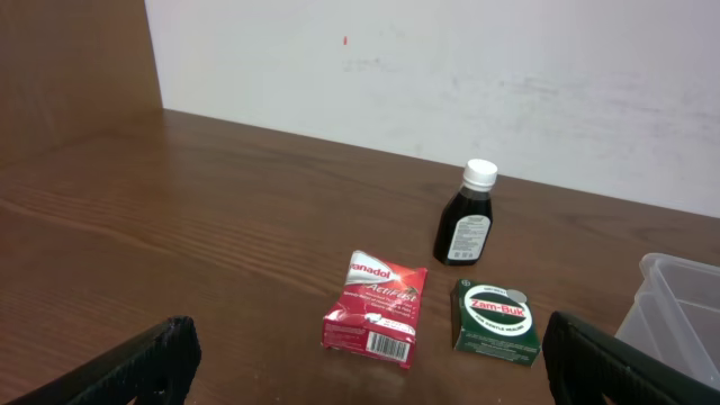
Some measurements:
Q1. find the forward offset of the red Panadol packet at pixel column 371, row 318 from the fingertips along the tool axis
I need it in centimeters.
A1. 13.2 cm

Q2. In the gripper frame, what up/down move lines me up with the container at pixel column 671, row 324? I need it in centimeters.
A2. down by 8.2 cm

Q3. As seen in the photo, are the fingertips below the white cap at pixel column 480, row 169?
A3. yes

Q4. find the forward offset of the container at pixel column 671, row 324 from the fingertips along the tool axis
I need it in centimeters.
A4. 8.6 cm

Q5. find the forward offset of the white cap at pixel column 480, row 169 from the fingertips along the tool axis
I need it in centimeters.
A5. 24.4 cm

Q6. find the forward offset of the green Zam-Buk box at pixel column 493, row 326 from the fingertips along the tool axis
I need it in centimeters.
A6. 14.4 cm

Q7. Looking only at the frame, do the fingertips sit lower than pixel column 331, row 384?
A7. no

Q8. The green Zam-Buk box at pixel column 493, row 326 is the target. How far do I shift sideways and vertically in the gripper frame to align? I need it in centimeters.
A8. right by 10.3 cm / down by 14.1 cm

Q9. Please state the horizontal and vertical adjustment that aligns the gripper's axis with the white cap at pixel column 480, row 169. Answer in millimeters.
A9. right by 108 mm / down by 47 mm

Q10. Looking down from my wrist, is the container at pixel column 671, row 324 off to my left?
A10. no

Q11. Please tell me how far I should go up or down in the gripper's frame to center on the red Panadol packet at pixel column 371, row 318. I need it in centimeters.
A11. down by 12.1 cm

